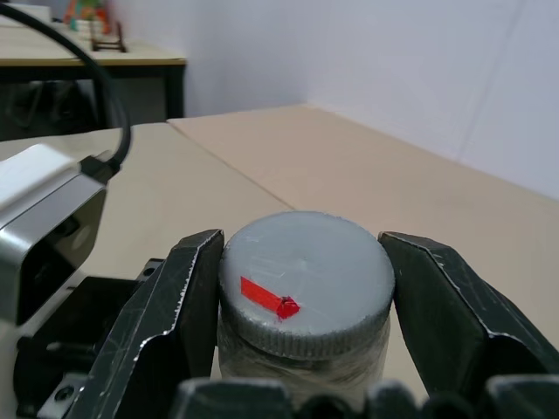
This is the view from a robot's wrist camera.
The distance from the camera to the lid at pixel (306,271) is 9 cm.
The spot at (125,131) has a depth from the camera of 16 cm.
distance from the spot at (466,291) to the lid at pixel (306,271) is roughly 4 cm
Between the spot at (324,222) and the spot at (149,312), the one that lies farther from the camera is the spot at (324,222).
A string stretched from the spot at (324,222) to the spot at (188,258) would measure 5 cm.
